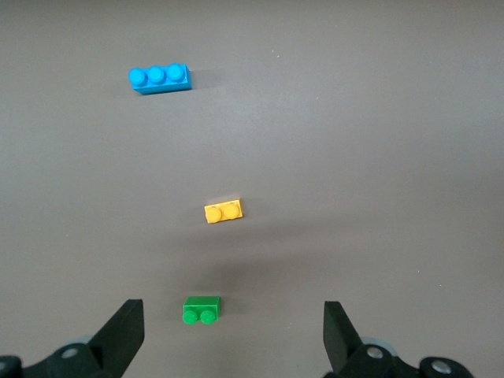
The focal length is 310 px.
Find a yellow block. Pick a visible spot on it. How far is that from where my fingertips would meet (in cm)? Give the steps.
Where the fingertips would meet: at (235, 307), depth ≈ 16.4 cm
Yellow block: at (228, 210), depth ≈ 53.4 cm
Forward = object depth − fingertip depth = 53.4 − 16.4 = 37.0 cm
Right of the fingertips ≈ -3.4 cm
Down from the fingertips ≈ -3.0 cm
Total distance = √(forward² + right² + down²) = √(37.0² + (-3.4)² + (-3.0)²) = 37.3 cm
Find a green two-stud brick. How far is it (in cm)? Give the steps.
Position in the image: (203, 309)
Edges: (183, 310), (219, 310)
Size in pixels = 219 − 183 = 36 px
Actual size ≈ 6.6 cm
Distance = focal length × actual size ÷ size in pixels = 310 × 6.6 ÷ 36 = 56.8 cm
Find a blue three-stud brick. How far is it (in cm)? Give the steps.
Position in the image: (172, 78)
Edges: (131, 82), (190, 75)
Size in pixels = √((190 − 131)² + (82 − 75)²) = 59 px
Actual size ≈ 9.7 cm
Distance = focal length × actual size ÷ size in pixels = 310 × 9.7 ÷ 59 = 51.0 cm
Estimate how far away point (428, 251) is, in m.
0.585
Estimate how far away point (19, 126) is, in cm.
55.3
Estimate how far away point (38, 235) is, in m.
0.578
